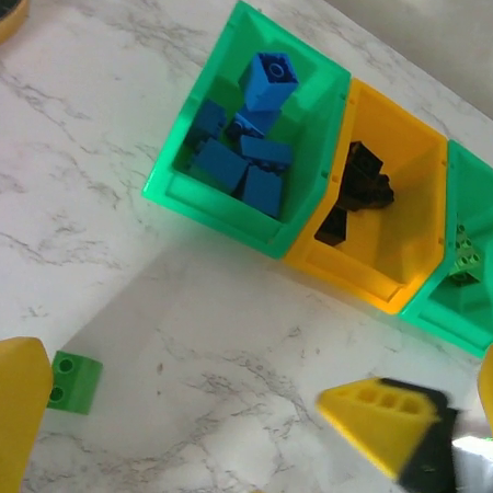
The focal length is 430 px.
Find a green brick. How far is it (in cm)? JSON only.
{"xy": [73, 382], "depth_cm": 24.8}
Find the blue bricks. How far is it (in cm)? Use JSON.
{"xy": [240, 160], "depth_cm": 35.5}
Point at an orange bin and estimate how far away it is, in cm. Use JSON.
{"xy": [398, 132], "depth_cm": 42.2}
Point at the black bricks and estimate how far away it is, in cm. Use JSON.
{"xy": [358, 187], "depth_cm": 40.3}
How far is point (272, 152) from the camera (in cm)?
37.2
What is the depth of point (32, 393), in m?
0.089
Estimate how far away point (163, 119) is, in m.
0.376
